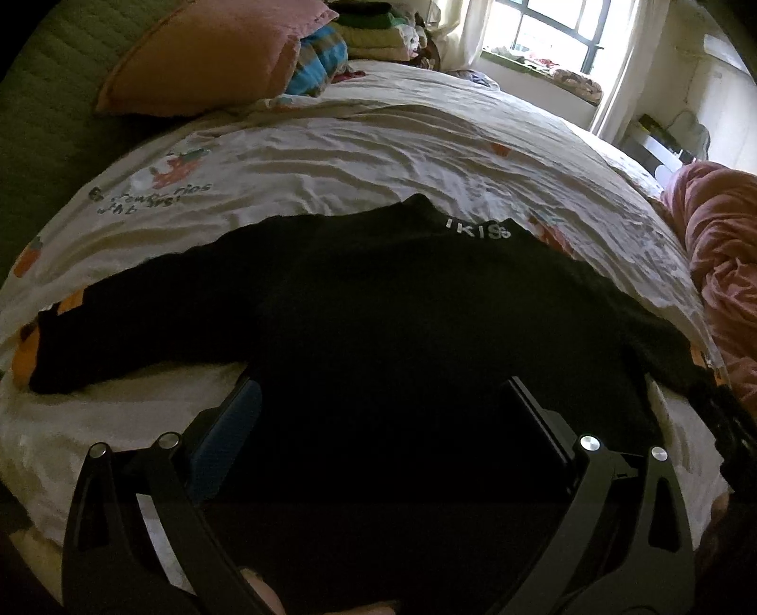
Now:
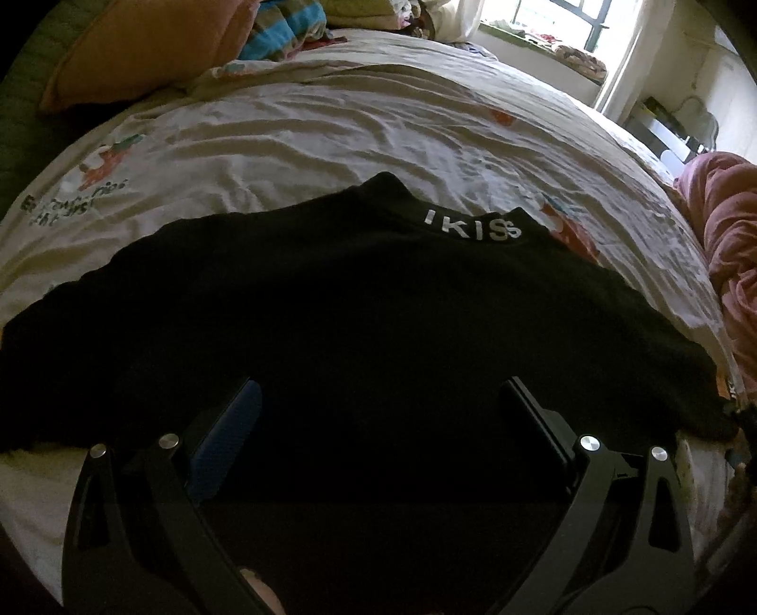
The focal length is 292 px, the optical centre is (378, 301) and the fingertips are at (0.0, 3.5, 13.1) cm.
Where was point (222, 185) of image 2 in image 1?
[299, 195]
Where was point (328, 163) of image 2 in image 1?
[375, 185]
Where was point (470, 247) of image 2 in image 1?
[477, 242]
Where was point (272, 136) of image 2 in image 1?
[329, 162]
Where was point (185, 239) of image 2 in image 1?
[284, 228]
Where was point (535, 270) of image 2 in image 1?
[520, 258]
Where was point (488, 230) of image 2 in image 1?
[487, 232]
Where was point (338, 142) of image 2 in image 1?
[379, 170]
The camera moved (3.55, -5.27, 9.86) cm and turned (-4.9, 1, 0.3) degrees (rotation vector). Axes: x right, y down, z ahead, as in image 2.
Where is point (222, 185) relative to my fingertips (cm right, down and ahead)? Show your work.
Match in image 1: (299, 195)
Lens distortion: too large to triangulate
Depth ~ 21.3 cm
Right of the camera ~ -13.5 cm
Down from the camera ~ -10.0 cm
From the fingertips = (right, down, depth) - fingertips = (-13.5, -10.0, 21.3) - (0.0, 3.5, 13.1) = (-13.5, -13.5, 8.2) cm
Would closing now pinch that exact spot? no
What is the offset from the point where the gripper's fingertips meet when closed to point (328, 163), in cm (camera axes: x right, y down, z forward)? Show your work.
Match in image 1: (375, 185)
Lens distortion: too large to triangulate
Depth ~ 24.0 cm
Right of the camera ~ -4.5 cm
Down from the camera ~ -12.4 cm
From the fingertips = (right, down, depth) - fingertips = (-4.5, -12.4, 24.0) - (0.0, 3.5, 13.1) = (-4.5, -15.9, 10.9) cm
Would closing now pinch that exact spot? no
